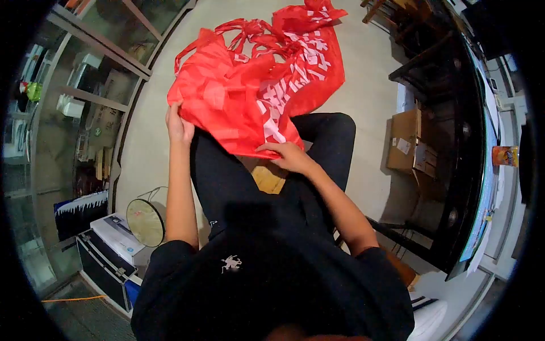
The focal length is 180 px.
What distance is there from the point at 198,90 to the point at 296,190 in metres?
0.372

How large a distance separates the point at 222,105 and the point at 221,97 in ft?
0.070

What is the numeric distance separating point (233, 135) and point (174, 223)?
25.7 cm

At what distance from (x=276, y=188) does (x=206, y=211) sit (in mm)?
240

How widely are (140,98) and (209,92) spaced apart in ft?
3.155

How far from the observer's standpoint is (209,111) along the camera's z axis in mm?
389

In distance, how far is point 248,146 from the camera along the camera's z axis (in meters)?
0.490

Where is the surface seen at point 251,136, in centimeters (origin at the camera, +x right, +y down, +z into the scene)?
(-4.5, -7.5, 46.4)

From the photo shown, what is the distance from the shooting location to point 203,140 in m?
0.495

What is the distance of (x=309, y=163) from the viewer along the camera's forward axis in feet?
1.450

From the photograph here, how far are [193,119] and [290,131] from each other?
281 millimetres

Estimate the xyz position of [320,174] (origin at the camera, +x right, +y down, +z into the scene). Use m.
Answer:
(0.133, 0.025, 0.428)

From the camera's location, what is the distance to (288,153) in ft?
1.500

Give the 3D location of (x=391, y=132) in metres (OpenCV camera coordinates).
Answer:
(0.886, -0.224, 1.005)

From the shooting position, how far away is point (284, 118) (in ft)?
1.701

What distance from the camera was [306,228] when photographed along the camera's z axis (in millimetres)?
441

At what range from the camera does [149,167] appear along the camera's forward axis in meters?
0.861

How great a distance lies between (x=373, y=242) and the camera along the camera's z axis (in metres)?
0.288
